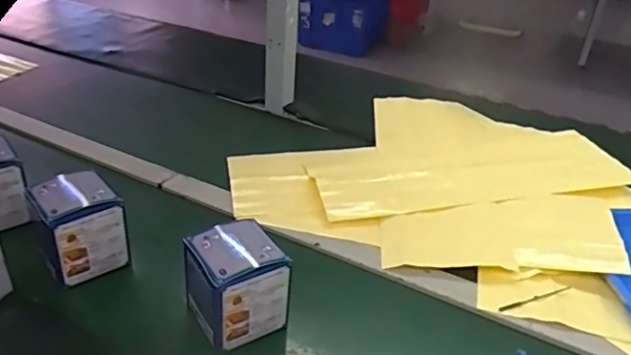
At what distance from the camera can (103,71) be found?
111.3cm

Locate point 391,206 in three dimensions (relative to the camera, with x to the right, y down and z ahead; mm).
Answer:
(106, 41, 756)

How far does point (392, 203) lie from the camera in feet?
2.494

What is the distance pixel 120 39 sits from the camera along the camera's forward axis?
4.327ft

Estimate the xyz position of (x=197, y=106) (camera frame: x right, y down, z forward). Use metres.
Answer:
(-0.243, -0.147, 1.114)

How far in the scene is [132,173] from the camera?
800mm

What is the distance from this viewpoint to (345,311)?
2.392 feet

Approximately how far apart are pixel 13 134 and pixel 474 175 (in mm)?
731

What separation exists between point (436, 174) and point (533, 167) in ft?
0.529

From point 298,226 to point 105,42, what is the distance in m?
0.873

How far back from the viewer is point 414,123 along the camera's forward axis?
3.270 feet

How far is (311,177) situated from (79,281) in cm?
34.9

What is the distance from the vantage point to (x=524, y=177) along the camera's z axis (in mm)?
819

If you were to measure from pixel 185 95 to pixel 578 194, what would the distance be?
29.01 inches

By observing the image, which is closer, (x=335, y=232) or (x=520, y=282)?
(x=520, y=282)

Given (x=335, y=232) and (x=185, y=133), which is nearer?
(x=335, y=232)

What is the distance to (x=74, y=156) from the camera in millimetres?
834

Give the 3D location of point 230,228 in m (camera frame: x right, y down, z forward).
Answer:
(-0.090, 0.054, 0.566)

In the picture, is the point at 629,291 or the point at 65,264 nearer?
the point at 65,264

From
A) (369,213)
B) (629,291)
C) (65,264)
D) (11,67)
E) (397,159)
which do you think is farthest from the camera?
(11,67)

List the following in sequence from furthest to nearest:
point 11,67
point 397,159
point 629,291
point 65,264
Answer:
point 11,67 → point 397,159 → point 629,291 → point 65,264

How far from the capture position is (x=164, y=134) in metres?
1.210

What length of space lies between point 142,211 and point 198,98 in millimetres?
360
